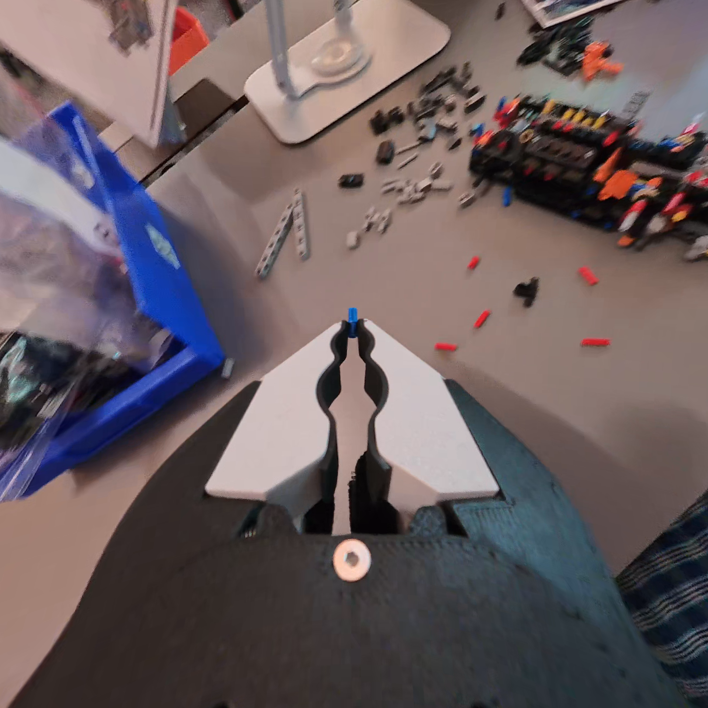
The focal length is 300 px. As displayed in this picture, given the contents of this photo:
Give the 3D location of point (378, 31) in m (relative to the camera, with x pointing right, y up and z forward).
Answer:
(0.031, 0.398, 0.367)

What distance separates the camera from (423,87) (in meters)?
0.319

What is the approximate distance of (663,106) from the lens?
25.6 centimetres

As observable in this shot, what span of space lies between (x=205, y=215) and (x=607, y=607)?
0.418 metres

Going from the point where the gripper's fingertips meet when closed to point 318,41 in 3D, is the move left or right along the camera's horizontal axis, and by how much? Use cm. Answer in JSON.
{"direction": "left", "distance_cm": 4.6}

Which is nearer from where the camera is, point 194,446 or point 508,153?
point 194,446

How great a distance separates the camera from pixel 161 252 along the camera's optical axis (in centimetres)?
28.1

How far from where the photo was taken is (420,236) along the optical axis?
0.273 m

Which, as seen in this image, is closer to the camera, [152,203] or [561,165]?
[561,165]

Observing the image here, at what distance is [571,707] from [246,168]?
1.444 feet

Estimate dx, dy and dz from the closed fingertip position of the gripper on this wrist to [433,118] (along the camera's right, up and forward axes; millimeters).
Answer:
(83, 231, 159)

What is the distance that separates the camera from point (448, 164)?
11.41 inches

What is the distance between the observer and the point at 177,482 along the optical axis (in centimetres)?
6.5

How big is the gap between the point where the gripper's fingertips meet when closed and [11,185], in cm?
20.6

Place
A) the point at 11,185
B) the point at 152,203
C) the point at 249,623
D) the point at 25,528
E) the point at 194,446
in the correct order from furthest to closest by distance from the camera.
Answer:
the point at 152,203 > the point at 25,528 > the point at 11,185 > the point at 194,446 > the point at 249,623

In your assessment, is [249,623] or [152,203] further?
[152,203]

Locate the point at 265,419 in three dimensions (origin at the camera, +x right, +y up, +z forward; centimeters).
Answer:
(-2.4, -1.8, 8.0)

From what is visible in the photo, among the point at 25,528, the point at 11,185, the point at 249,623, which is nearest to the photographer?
the point at 249,623

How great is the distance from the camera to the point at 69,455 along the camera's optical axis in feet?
0.772

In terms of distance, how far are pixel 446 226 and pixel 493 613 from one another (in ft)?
0.922

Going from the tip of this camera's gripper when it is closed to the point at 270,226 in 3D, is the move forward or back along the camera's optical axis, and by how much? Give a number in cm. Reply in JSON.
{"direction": "forward", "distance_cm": 16.7}

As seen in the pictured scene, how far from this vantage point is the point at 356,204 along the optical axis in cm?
30.1

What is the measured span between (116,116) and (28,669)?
1.469ft

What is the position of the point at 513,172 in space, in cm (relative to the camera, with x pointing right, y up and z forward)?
(13.8, 15.7, 25.6)

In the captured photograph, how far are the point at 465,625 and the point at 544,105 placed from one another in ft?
1.191

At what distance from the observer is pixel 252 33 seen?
0.437 m

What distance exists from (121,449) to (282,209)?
0.936 feet
